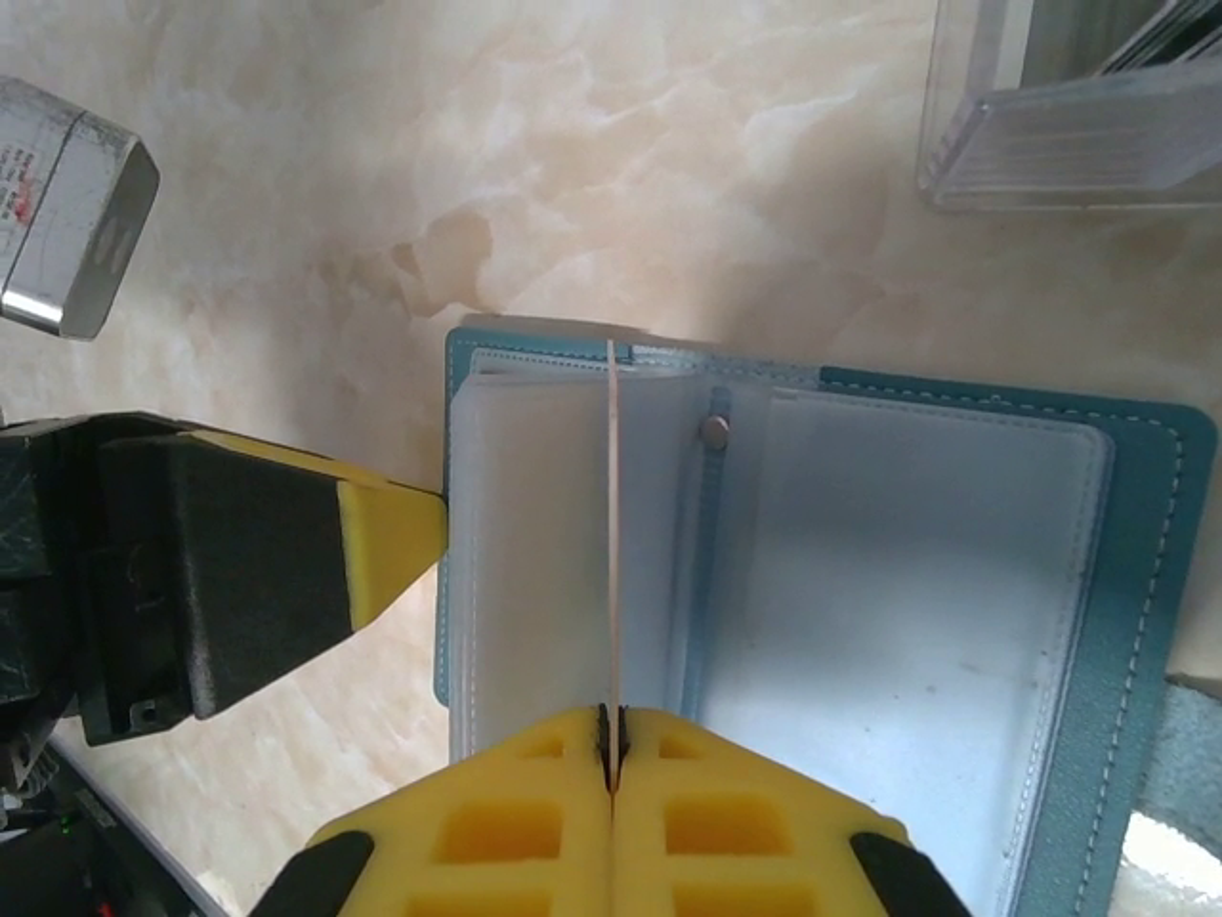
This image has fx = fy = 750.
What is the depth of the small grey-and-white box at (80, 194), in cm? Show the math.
Physical span ≈ 4.4 cm
Edges: (80, 107), (80, 339)
Span in pixels = 339 - 107 = 232 px
Distance = focal length × physical span / span in pixels = 750 × 4.4 / 232 = 14.2 cm
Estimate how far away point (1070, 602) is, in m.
0.111
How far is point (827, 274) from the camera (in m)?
0.137
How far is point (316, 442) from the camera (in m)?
0.244
